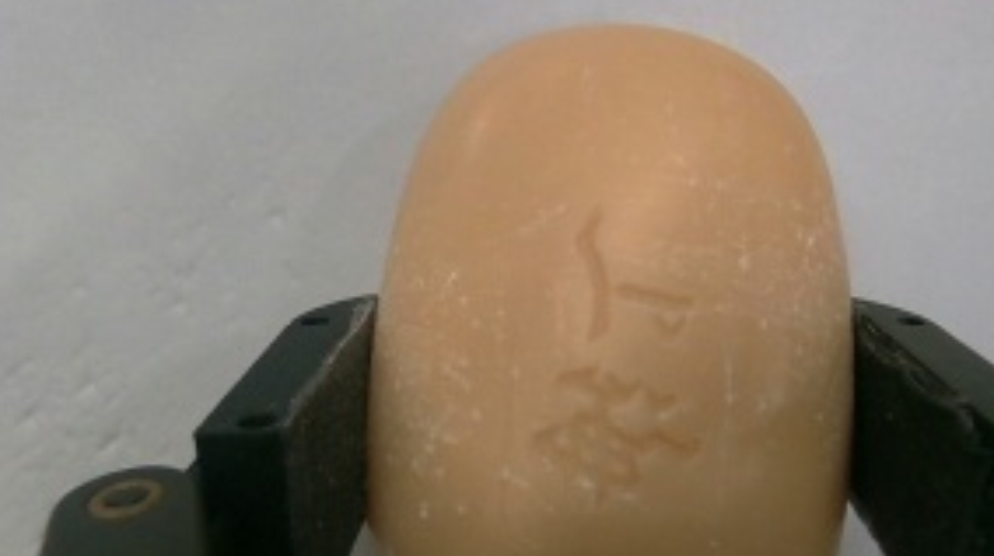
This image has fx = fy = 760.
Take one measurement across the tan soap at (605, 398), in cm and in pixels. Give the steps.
Real size ~ 5.8 cm
Endpoints: (372, 398), (848, 398)
Size in pixels = 848 - 372 = 476 px
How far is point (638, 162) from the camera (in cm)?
8.7
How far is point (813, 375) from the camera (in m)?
0.09
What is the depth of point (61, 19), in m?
0.12
